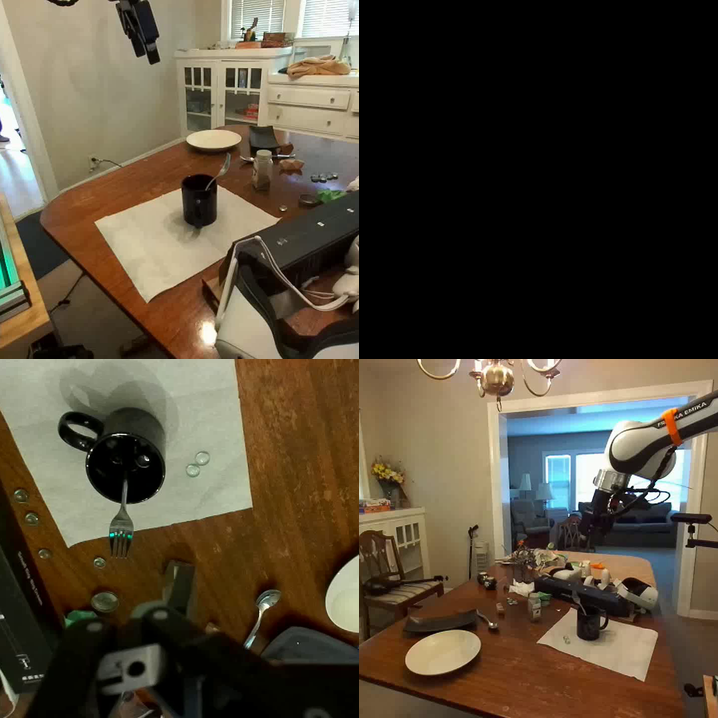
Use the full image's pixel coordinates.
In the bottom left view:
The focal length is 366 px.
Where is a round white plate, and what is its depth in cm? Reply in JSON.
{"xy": [358, 598], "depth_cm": 67.5}
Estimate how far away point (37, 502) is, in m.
0.494
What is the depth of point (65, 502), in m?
0.498
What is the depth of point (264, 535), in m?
0.577
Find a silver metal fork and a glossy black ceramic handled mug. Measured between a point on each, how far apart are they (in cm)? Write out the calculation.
Silver metal fork: pixel (121, 526), depth ≈ 39.1 cm
Glossy black ceramic handled mug: pixel (129, 447), depth ≈ 42.8 cm
Offset in the image plane ≈ 9.3 cm
Depth offset = 42.8 - 39.1 = 3.7 cm
Straight-line distance = √(offset in the image plane² + depth offset²) = √(9.3² + 3.7²) = 10.0 cm
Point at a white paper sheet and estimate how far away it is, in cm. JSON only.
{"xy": [211, 409], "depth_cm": 45.6}
